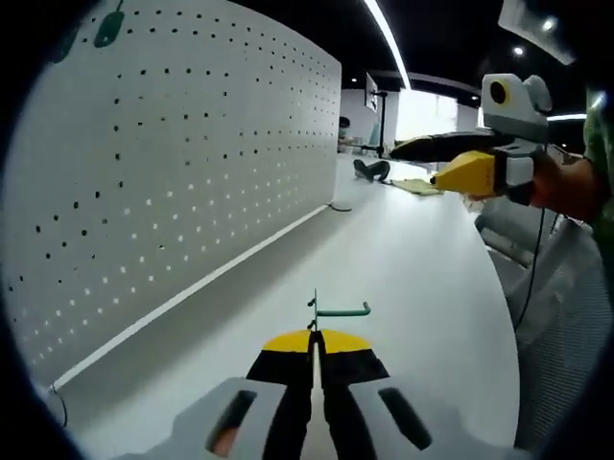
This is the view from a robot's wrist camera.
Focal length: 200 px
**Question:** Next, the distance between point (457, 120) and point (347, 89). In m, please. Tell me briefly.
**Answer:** Point (347, 89) lies at a distance from point (457, 120) of about 3.17 m.

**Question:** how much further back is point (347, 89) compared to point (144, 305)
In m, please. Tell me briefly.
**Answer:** From the camera, point (347, 89) is more distant than point (144, 305) by 4.50 m.

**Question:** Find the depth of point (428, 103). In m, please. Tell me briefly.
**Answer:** The z-distance from the camera to point (428, 103) is 3.86 m.

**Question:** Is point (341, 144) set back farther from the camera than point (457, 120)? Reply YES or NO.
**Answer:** NO

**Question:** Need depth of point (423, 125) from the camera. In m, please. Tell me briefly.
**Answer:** Measured from the camera, point (423, 125) is 4.14 m away.

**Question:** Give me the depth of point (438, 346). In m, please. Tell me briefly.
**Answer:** The range from the camera to point (438, 346) is 0.16 m.

